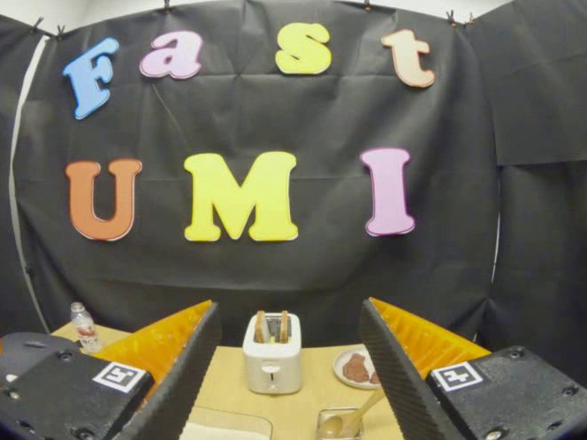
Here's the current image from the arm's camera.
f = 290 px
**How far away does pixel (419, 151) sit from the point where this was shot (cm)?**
86.6 cm.

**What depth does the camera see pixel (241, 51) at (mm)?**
831 mm.

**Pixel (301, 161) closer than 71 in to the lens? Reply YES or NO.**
YES.

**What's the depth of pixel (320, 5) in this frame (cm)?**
84.5 cm.

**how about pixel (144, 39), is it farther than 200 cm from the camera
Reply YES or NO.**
NO.

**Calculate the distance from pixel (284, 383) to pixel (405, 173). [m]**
0.771 m.

